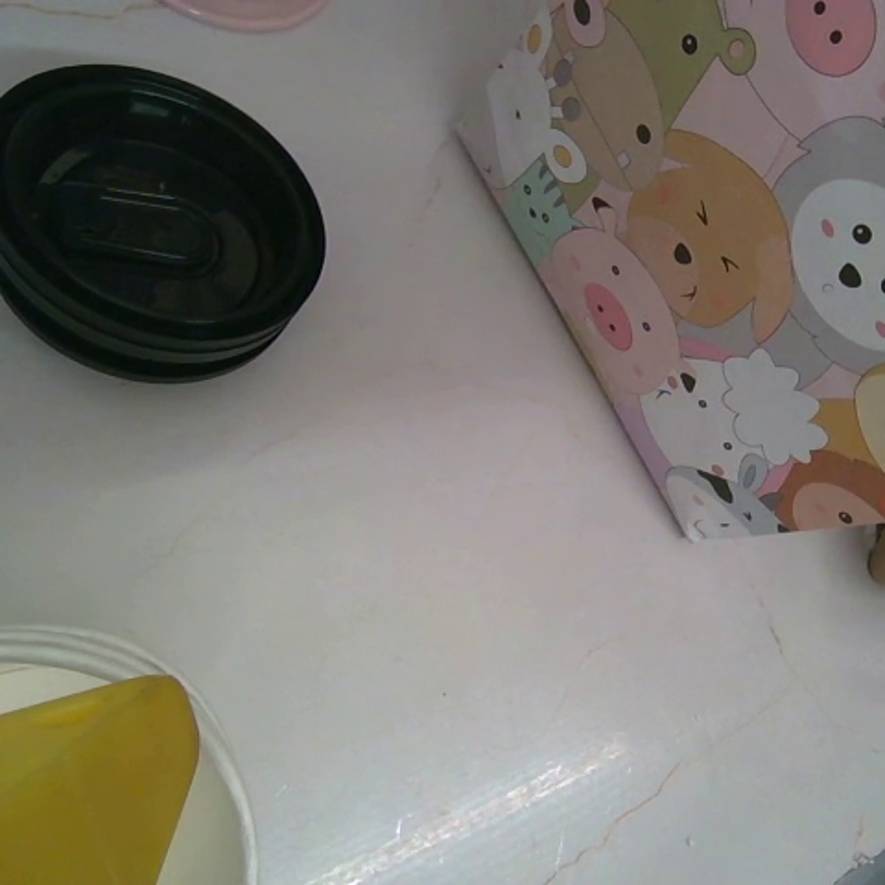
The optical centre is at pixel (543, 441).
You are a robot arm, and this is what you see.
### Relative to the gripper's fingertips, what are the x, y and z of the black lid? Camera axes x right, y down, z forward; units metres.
(-0.119, -0.099, 0.125)

